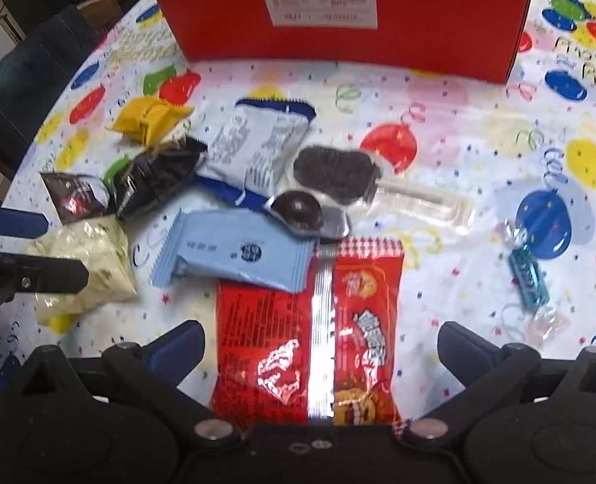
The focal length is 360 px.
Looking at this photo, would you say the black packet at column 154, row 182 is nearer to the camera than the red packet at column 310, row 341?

no

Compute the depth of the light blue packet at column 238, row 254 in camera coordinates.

approx. 182 millimeters

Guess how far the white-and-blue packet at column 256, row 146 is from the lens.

approx. 221 millimeters

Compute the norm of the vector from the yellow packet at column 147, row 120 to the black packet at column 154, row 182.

approx. 70 millimeters

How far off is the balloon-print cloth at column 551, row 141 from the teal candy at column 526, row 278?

approx. 108 millimeters

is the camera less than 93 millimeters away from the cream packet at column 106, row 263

no

